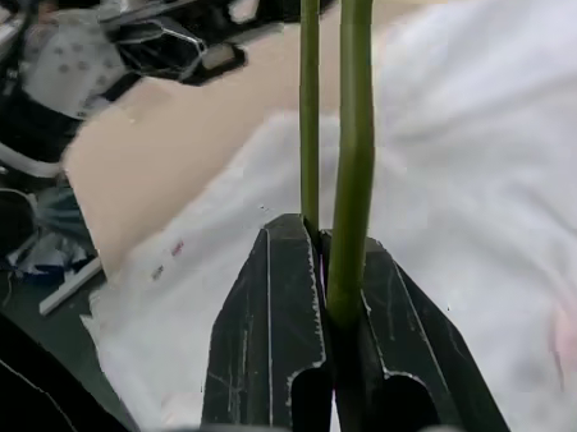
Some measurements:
The surface at (x=5, y=169) sits 0.350 m from the camera.
The z-distance from the camera to the surface at (x=74, y=28) is 0.305 m.
For the surface at (x=191, y=400) versus the surface at (x=140, y=254), closer to the camera is the surface at (x=191, y=400).
The surface at (x=21, y=229) lies at roughly 0.372 m from the camera.
